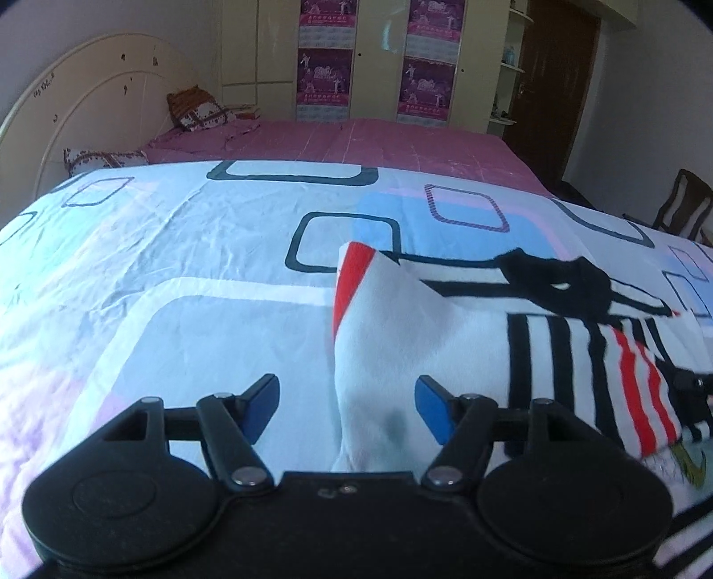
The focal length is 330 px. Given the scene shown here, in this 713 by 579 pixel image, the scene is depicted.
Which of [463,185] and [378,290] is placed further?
[463,185]

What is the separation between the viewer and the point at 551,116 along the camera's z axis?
2.456 meters

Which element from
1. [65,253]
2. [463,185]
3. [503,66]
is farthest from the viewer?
[503,66]

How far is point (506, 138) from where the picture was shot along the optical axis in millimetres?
2630

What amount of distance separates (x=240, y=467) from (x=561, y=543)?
64 mm

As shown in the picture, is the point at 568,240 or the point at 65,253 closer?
the point at 65,253

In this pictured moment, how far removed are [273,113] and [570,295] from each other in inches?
99.46

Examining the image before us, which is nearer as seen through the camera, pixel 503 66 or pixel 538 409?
pixel 538 409

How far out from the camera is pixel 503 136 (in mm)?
2604

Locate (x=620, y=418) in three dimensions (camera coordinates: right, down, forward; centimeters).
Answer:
(19.6, 8.4, 16.7)

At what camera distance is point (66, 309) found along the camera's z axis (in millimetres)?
225

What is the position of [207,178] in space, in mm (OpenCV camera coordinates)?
(-209, -183, 436)

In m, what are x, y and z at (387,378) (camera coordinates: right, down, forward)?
(0.024, 0.047, 0.199)

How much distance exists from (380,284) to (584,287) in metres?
0.244

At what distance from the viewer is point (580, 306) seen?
279 mm

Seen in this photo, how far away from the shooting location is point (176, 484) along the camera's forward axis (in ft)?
0.169

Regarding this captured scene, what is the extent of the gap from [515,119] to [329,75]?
5.890ft

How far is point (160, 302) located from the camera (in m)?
0.249

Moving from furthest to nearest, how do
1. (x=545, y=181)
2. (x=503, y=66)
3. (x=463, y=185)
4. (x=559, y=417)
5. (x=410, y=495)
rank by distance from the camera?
(x=545, y=181), (x=503, y=66), (x=463, y=185), (x=559, y=417), (x=410, y=495)

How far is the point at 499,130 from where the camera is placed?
2497mm

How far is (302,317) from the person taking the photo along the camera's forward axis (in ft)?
0.827

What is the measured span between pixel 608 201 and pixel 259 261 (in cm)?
330.2

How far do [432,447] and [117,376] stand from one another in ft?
0.711
